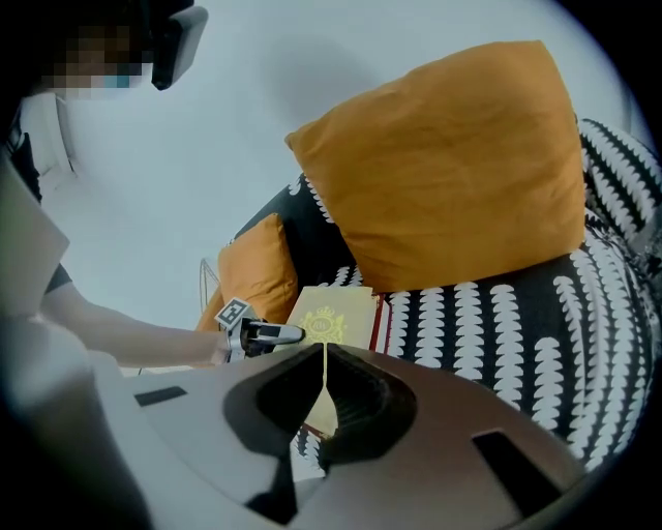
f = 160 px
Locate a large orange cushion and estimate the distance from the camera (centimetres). x=455, y=166, 14.3 cm
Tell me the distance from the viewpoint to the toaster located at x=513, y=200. no toaster in this image
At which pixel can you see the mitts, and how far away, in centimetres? no mitts visible
